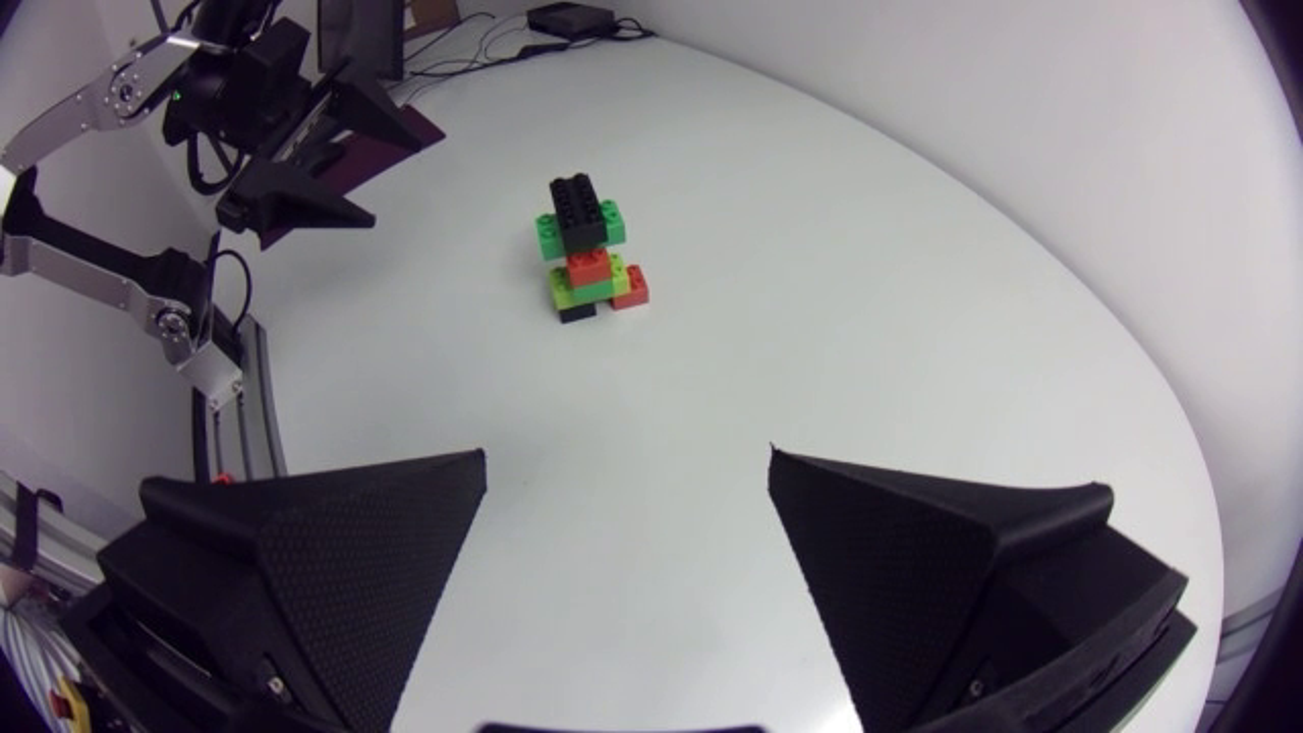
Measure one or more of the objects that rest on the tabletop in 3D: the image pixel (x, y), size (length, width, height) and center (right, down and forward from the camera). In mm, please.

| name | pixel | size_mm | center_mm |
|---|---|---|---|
| colorful toy brick stack | [583, 229] | [79, 55, 117] | [-44, -82, 357] |

